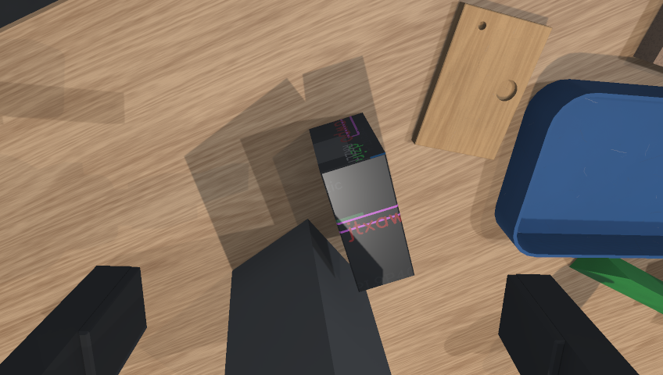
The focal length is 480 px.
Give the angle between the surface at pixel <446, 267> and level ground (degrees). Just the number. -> 0
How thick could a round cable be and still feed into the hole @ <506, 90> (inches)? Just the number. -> 0.5
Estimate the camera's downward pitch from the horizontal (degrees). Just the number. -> 61
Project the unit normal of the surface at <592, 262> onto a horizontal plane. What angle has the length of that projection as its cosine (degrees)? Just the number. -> 0
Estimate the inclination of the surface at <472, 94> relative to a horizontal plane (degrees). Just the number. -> 0
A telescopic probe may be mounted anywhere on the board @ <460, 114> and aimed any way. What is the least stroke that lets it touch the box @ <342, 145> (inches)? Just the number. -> 1.1
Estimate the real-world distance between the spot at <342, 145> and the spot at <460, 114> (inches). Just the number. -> 3.4
